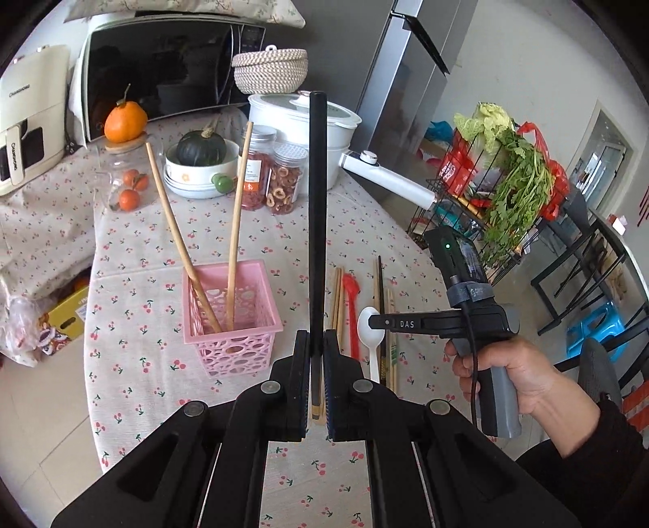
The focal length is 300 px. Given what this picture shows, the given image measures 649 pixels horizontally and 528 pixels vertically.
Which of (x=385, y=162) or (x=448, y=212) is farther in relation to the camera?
(x=385, y=162)

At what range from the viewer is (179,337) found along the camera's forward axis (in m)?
0.255

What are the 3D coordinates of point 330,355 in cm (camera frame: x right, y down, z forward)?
(0.5, 3.1, 9.2)

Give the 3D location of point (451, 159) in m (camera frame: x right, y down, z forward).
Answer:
(0.318, -0.273, 0.483)

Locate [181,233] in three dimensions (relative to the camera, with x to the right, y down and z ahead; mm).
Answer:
(-218, -66, 357)

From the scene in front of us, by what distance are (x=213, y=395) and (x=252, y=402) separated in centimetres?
20.6

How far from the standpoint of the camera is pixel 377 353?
1.005 feet

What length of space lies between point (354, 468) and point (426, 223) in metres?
0.642

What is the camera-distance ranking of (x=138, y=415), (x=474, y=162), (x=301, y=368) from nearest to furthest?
(x=301, y=368)
(x=138, y=415)
(x=474, y=162)

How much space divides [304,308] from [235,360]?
0.133 metres

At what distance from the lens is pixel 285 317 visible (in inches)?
12.38

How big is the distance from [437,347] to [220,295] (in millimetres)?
307

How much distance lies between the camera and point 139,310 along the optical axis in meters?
0.256

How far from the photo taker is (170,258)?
0.320 m

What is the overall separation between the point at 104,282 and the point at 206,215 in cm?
21.1

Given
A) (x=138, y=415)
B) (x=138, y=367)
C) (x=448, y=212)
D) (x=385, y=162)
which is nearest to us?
(x=138, y=415)

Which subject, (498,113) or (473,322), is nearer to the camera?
(473,322)

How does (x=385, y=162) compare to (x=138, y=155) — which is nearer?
(x=138, y=155)

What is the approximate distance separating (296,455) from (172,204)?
441 mm

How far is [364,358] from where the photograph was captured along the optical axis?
0.988 ft

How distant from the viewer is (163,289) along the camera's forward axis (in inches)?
11.28

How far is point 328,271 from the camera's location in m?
0.388

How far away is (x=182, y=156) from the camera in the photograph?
372mm
